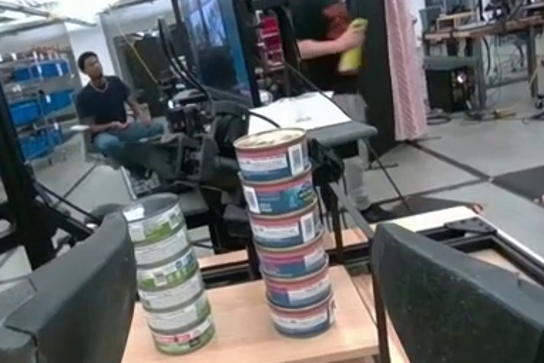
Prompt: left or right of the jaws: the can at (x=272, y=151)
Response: right

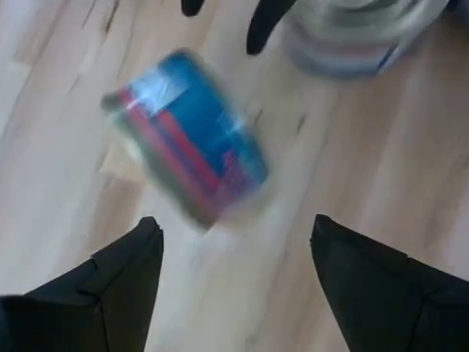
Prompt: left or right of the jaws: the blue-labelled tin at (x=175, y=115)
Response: left

